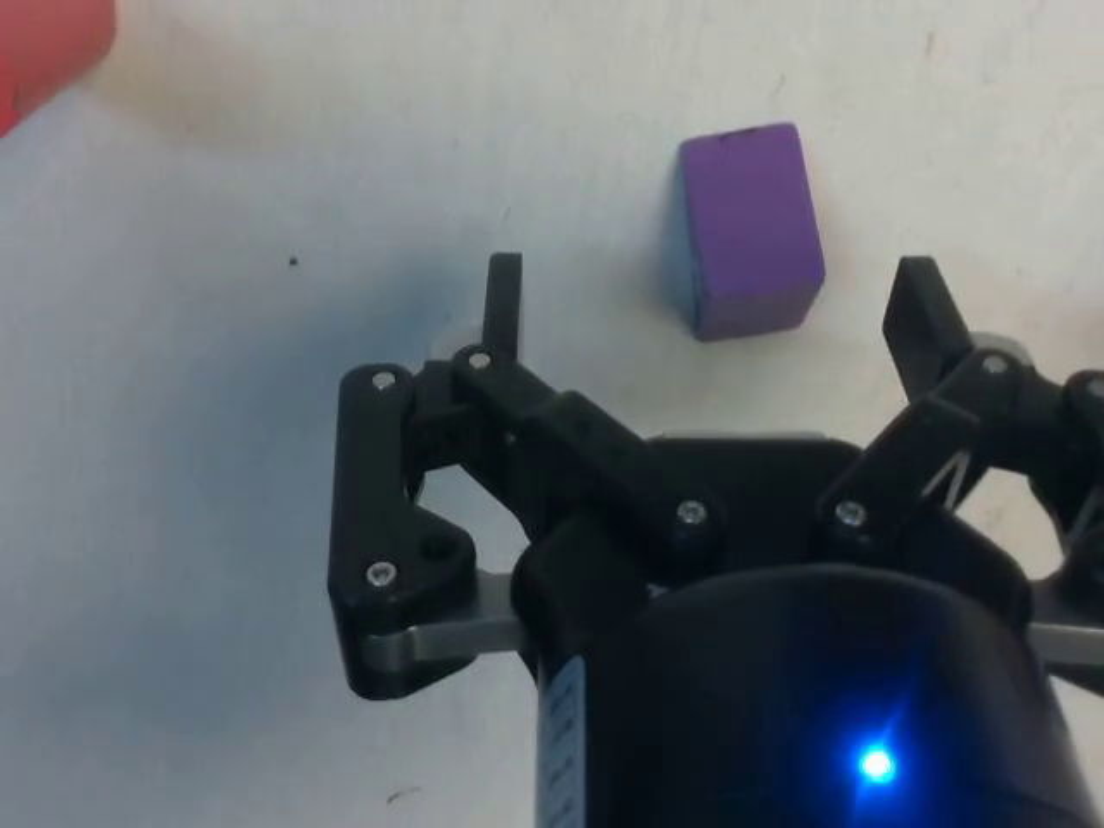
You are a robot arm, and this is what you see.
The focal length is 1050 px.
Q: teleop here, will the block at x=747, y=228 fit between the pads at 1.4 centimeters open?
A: no
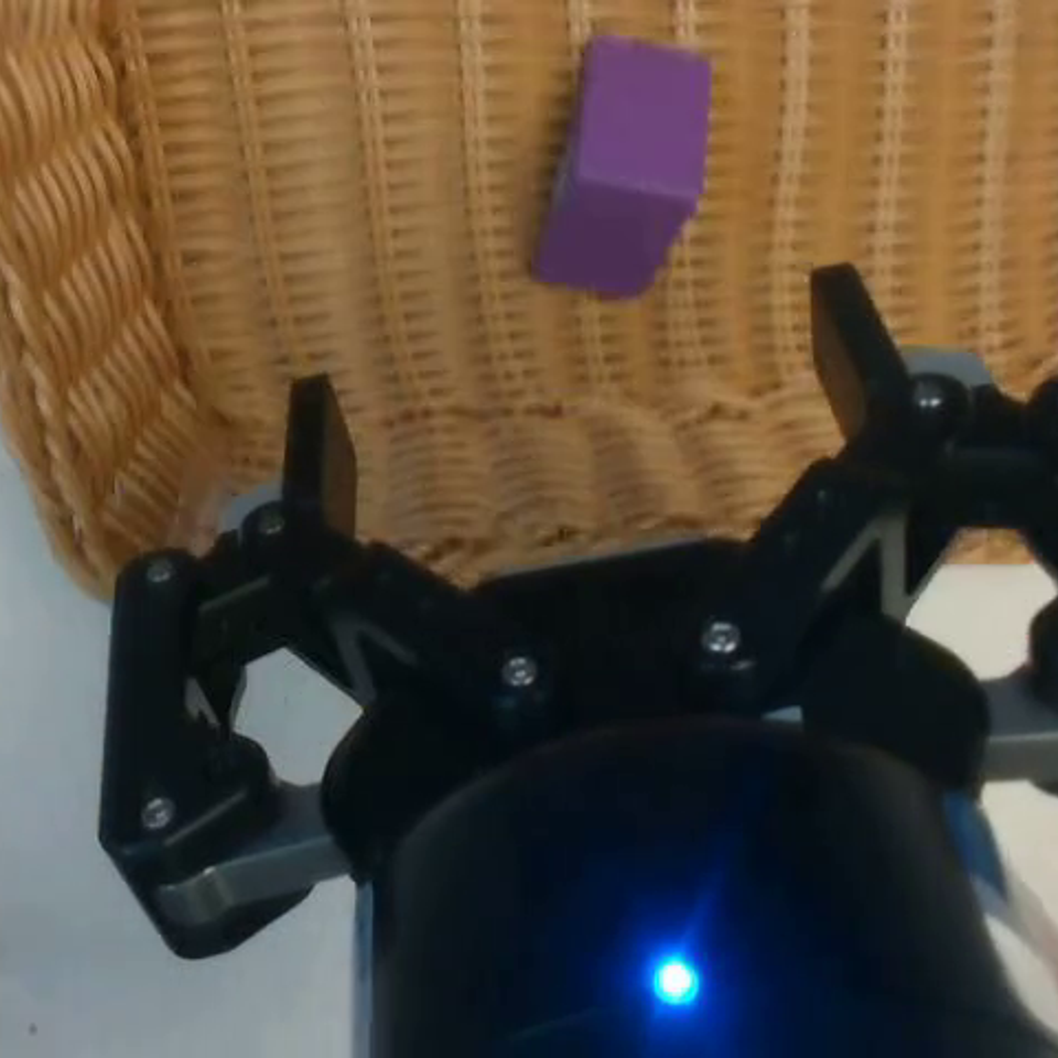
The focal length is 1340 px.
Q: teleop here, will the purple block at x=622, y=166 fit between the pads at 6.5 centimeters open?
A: yes
